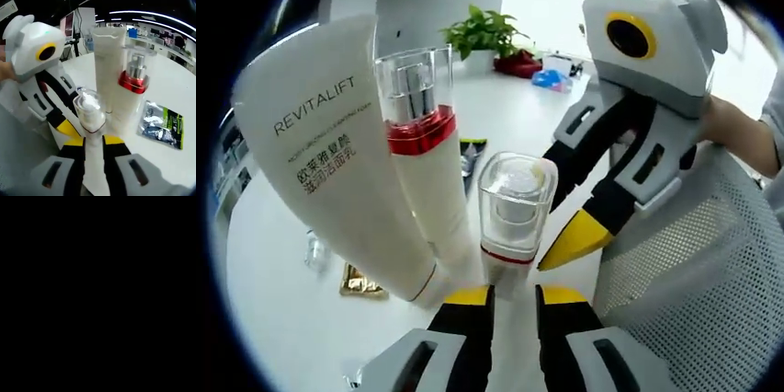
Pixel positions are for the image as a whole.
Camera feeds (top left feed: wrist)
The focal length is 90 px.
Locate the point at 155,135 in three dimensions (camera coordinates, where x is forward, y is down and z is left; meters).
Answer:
(0.154, 0.087, -0.135)

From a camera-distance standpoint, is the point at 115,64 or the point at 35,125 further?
the point at 35,125

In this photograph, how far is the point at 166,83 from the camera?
0.297m

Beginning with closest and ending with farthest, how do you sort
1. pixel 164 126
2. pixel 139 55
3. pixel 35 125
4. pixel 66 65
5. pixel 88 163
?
pixel 139 55, pixel 88 163, pixel 164 126, pixel 35 125, pixel 66 65

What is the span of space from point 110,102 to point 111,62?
7.2cm

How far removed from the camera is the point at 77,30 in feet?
10.210

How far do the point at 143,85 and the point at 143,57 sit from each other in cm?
3.2

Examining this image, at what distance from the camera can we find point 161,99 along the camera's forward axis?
9.21 inches

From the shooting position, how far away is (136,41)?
2137mm

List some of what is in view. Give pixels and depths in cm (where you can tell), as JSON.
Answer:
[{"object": "black-and-green sachet", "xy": [163, 123], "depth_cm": 17.0}, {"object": "tube", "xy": [107, 61], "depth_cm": 10.7}, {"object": "pump bottle", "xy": [134, 81], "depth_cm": 8.9}, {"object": "round table", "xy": [193, 94]}]

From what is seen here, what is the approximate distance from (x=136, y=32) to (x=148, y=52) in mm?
3020

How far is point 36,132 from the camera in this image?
17.1 cm

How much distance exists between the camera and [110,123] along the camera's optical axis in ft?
0.628

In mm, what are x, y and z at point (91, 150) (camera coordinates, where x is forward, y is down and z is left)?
(149, 106, 11)

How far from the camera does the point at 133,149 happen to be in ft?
0.468

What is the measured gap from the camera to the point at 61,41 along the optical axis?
3.04 inches

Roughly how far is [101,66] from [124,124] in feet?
0.353

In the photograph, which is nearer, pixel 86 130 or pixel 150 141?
pixel 86 130
